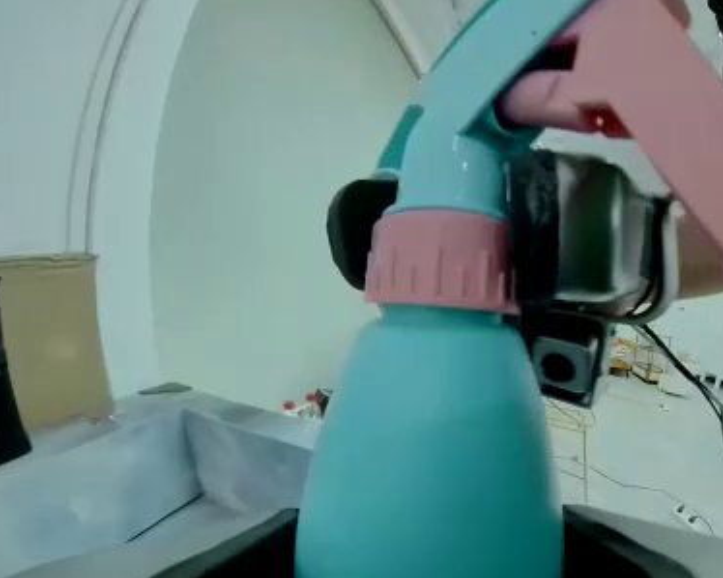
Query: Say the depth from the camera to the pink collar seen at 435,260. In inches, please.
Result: 2.2 in
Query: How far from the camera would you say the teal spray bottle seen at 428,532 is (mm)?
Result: 38 mm
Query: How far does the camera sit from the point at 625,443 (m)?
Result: 1.313 m
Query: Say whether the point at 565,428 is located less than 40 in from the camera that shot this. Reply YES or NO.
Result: NO
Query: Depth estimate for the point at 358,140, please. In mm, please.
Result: 1458 mm
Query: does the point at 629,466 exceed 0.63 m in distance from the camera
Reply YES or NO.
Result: YES
